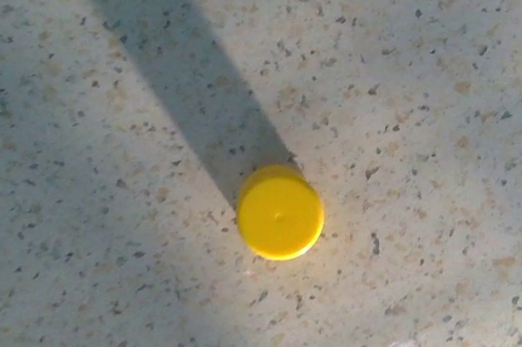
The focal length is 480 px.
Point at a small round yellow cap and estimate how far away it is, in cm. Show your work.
Pixel: (280, 212)
Opposite edges: (236, 212), (323, 212)
Size in the image = 323 − 236 = 87 px
Real size ≈ 2.5 cm
Depth = focal length × real size ÷ size in the image = 480 × 2.5 ÷ 87 = 13.8 cm
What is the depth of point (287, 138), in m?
0.154
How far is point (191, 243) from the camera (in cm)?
16.1
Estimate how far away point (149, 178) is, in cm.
15.6
